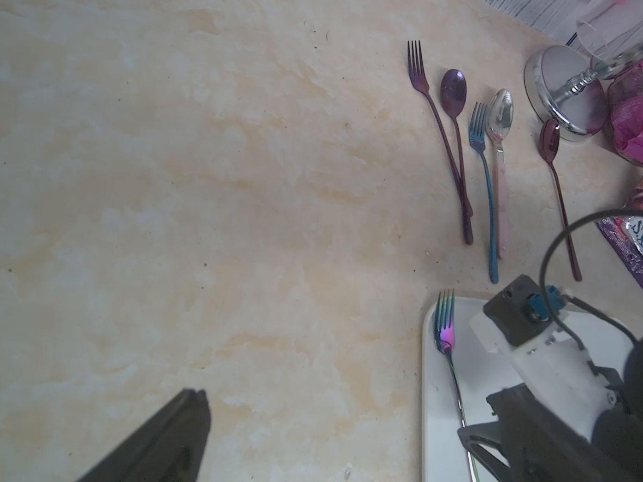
<question>Could you tell me how far to the left or right the iridescent metal fork at (478, 118) is from the fingers?
(A) right: 0.178 m
(B) left: 0.178 m</question>
<answer>A</answer>
<question>Move the end effector until it points at the white tray at (445, 461) — how far in each direction, sideways and vertical?
(A) right: 0.092 m / down: 0.214 m
(B) left: 0.092 m / up: 0.214 m
(C) left: 0.092 m / down: 0.214 m
(D) right: 0.092 m / up: 0.214 m</question>
<answer>A</answer>
<question>I'm the arm. In my wrist camera, how far is the iridescent metal fork at (478, 118) above or below where I'm pointing (m)?</question>
<answer>Up: 0.012 m</answer>
